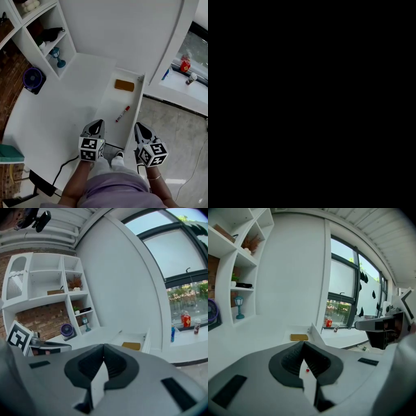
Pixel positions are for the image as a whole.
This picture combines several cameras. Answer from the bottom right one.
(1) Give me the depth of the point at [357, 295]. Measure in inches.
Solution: 48.2 inches
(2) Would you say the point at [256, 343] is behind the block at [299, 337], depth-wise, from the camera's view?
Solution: No
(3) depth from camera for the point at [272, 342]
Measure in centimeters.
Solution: 23.8 centimeters
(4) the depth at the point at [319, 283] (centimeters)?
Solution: 72.8 centimeters
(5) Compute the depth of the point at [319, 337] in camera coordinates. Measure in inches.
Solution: 16.0 inches
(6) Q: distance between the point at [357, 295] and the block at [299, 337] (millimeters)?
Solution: 1456 millimeters
